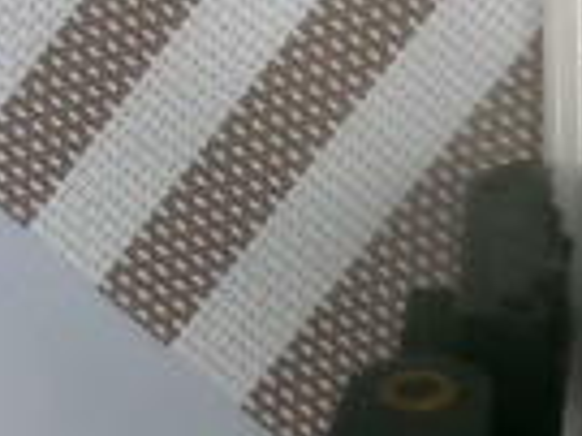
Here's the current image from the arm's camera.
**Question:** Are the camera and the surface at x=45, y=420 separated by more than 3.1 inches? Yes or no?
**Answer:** yes

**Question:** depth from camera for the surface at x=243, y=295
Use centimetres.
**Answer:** 11.7 centimetres

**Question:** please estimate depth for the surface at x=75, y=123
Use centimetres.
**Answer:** 12.1 centimetres

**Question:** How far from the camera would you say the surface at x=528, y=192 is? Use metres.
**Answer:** 0.084 metres

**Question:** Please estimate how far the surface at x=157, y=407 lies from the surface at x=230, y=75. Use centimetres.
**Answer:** 4.2 centimetres

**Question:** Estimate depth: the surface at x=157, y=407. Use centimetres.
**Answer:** 12.2 centimetres

